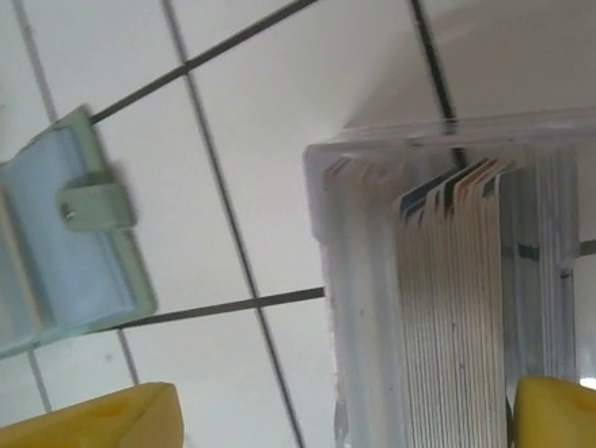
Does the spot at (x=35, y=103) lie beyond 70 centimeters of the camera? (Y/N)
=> N.
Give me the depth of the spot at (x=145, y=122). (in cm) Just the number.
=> 24.0
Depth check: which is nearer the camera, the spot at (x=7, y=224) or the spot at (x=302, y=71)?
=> spot at (x=302, y=71)
